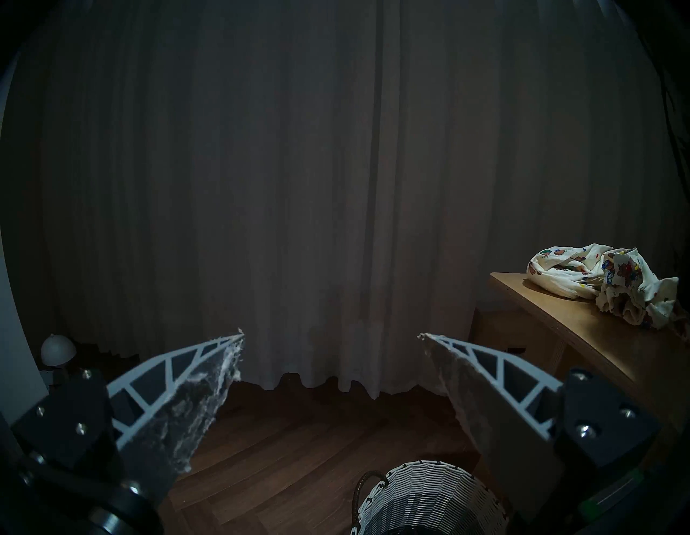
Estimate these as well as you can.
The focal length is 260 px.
Q1. At what distance from the camera does the spot at (406, 291) appear? Answer in centimeters. Answer in a sentence.
A1. It's about 105.2 centimetres away.

Q2. depth of the spot at (352, 153)
Answer in centimeters. Answer in a sentence.
A2. It's about 92.4 centimetres away.

Q3. quick check: the spot at (341, 12) or the spot at (594, 252) closer to cam? Answer in a sentence.
A3. The closer one is the spot at (594, 252).

